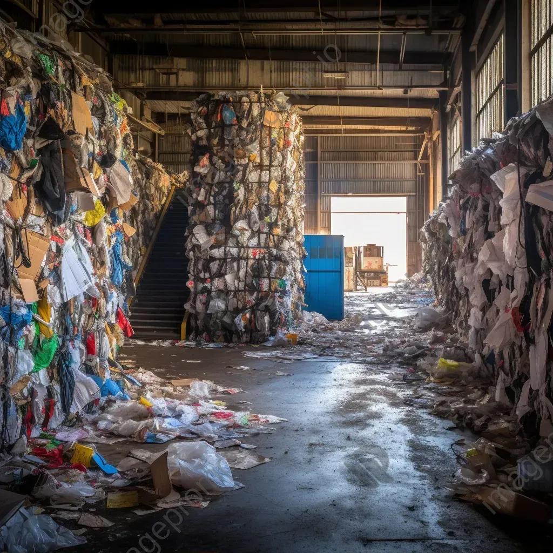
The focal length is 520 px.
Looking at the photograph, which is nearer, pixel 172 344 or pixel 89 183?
pixel 89 183

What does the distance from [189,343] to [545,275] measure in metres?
5.86

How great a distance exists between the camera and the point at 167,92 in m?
14.3

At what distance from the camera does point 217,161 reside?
332 inches

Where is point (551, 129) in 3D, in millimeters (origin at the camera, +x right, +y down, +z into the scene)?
(1510, -806, 2859)

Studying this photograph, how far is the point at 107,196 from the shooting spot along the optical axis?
16.0ft

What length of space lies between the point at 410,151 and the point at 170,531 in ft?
65.5

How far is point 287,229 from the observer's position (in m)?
8.99

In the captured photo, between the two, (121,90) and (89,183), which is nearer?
(89,183)

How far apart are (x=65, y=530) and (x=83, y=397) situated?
186cm

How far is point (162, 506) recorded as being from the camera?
2.68 m

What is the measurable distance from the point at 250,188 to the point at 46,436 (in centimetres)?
549

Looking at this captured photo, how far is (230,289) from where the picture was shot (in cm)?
834

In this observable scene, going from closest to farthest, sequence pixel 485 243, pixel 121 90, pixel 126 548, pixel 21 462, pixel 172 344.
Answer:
pixel 126 548 < pixel 21 462 < pixel 485 243 < pixel 172 344 < pixel 121 90

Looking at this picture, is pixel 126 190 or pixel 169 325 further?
pixel 169 325

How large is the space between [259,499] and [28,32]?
363cm

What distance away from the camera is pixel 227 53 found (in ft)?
41.4

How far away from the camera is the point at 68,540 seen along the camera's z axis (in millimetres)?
2330

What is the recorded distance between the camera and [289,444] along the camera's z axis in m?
3.64

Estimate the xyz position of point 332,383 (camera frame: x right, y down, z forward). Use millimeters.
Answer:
(603, 1145, 5555)

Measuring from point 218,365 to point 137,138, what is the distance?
1162 centimetres

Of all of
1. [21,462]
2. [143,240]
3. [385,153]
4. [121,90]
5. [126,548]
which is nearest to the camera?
[126,548]

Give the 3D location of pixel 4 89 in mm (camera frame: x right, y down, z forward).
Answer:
(-1738, -1190, 3318)
